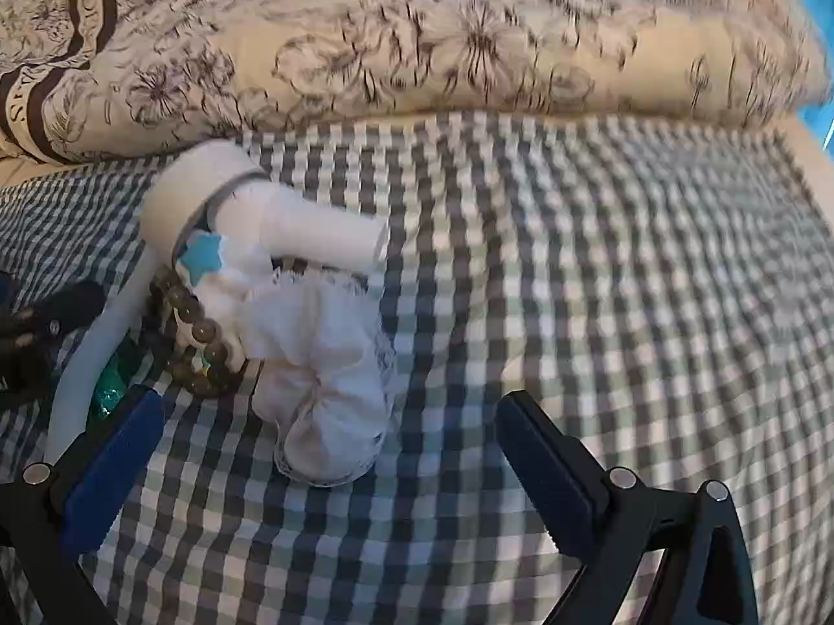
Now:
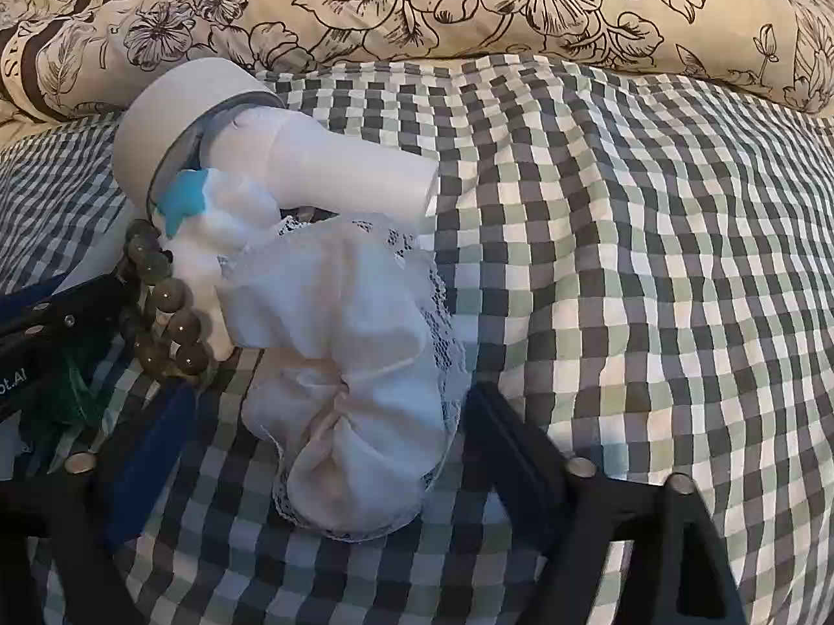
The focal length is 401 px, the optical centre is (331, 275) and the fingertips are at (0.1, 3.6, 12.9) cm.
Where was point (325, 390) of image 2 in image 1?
[306, 385]
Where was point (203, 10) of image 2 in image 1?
[196, 76]
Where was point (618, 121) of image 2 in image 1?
[539, 171]
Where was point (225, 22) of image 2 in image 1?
[215, 89]
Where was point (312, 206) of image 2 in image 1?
[293, 255]
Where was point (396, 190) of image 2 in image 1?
[354, 245]
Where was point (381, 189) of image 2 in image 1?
[343, 244]
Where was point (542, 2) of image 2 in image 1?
[483, 66]
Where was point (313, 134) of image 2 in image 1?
[294, 204]
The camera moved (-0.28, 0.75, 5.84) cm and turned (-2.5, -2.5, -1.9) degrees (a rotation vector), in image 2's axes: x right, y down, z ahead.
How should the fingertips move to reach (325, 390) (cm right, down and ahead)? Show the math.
Match in image 1: (306, 385)
Lens distortion: small
With the camera's turn undone = (306, 385) rotated by (2.5, 2.5, 1.9) degrees = (320, 366)
Shift in y = 366 − 390 = -24 px
Pixels from centre = 366 − 275 = 91 px
Depth = (focal length × move down − pixels from centre × move ahead) ÷ shift = (401 × 0.75 − 91 × 5.84) ÷ (-24) = (300.75 − 531.44) ÷ (-24) = -230.69 ÷ (-24) = 9.6 cm
Right of the camera = (x − centre x) × depth ÷ focal length = (325 − 331) × 9.6 ÷ 401 = -0.1 cm
Down from the camera = (y − centre y) × depth ÷ focal length = (390 − 275) × 9.6 ÷ 401 = 2.8 cm
From the fingertips = (right, down, depth) − fingertips = (-0.1, 2.8, 9.6) − (0.1, 3.6, 12.9) = (-0.2, -0.8, -3.3) cm
If I closed now, would that point be between the fingertips? maybe
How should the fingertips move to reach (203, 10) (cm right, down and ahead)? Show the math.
Match in image 1: (196, 76)
Lens distortion: too large to triangulate
Depth by eye ≈ 22.9 cm
Right of the camera ≈ -9.1 cm
Down from the camera ≈ -18.9 cm
From the fingertips = (right, down, depth) − fingertips = (-9.1, -18.9, 22.9) − (0.1, 3.6, 12.9) = (-9.2, -22.5, 10.0) cm
If I closed now, would that point be between the fingertips? no
